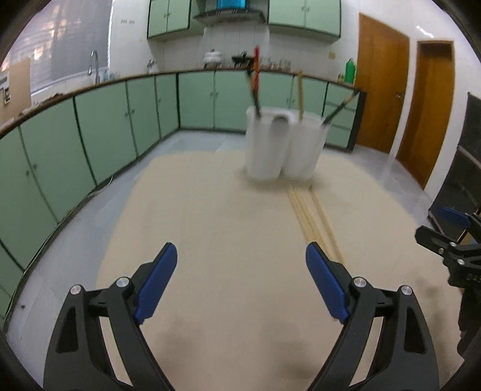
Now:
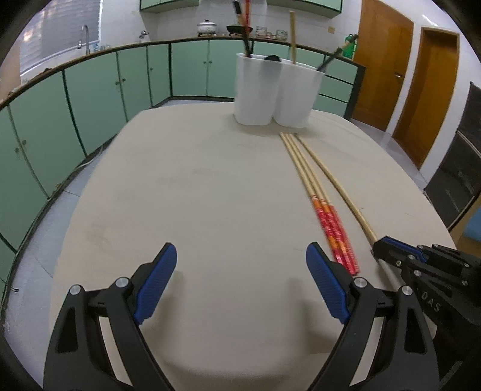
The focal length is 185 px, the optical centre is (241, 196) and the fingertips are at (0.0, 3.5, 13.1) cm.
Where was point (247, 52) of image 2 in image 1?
[257, 110]
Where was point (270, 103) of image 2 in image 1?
[279, 159]
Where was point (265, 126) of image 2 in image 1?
[274, 180]
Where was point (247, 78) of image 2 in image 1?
[257, 137]
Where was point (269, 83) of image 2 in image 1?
[278, 143]
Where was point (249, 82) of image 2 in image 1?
[259, 140]
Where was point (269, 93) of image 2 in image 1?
[278, 150]
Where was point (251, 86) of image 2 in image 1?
[261, 144]
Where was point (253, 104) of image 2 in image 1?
[263, 161]
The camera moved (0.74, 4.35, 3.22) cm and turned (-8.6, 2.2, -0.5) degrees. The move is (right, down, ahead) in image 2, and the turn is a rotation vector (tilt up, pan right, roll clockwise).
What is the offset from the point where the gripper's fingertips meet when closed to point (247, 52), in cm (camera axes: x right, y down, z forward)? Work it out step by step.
In image 1: (257, 110)
Lens distortion: too large to triangulate
Estimated depth ≈ 20.5 cm
Right of the camera ≈ 0.9 cm
Down from the camera ≈ -20.7 cm
Offset = (right, down, depth) − fingertips = (0.9, -20.7, 20.5) − (0.0, 3.5, 13.1) = (0.9, -24.2, 7.4) cm
Is that point where the fingertips would close? no
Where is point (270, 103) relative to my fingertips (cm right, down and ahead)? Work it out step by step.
In image 1: (279, 159)
Lens distortion: too large to triangulate
Estimated depth ≈ 28.0 cm
Right of the camera ≈ 4.8 cm
Down from the camera ≈ -15.7 cm
Offset = (right, down, depth) − fingertips = (4.8, -15.7, 28.0) − (0.0, 3.5, 13.1) = (4.8, -19.2, 14.9) cm
Is that point where the fingertips would close? no
